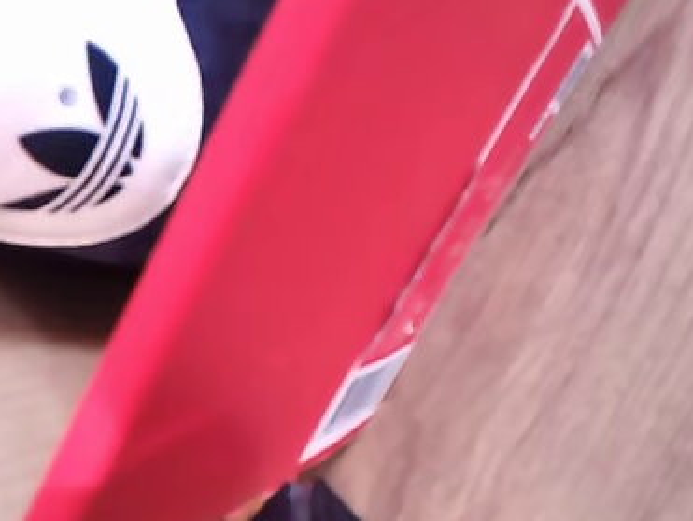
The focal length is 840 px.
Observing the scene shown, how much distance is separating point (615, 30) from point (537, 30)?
0.176 ft

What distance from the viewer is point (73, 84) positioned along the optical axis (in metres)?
0.115

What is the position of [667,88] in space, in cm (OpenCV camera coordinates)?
(5.9, -3.2, 16.6)

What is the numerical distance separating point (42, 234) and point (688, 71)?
0.119 m

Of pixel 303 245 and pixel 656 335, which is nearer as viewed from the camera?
pixel 303 245

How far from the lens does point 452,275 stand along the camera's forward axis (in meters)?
0.181

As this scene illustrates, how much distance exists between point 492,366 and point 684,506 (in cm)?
4.5

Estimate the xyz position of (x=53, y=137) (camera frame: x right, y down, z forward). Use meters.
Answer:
(-0.040, -0.017, 0.116)

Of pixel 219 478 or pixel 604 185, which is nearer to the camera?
pixel 219 478

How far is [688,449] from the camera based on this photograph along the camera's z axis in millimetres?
166

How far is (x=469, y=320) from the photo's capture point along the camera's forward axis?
180mm

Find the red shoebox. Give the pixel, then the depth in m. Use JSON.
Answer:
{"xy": [318, 219], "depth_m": 0.091}

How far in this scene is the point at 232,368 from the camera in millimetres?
94

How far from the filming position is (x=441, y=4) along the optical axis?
0.089m

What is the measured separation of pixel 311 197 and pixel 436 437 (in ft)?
0.357

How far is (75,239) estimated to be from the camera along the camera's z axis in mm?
127

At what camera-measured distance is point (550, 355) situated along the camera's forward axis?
0.174 m

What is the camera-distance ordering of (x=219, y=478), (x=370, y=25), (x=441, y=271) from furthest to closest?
(x=441, y=271)
(x=219, y=478)
(x=370, y=25)
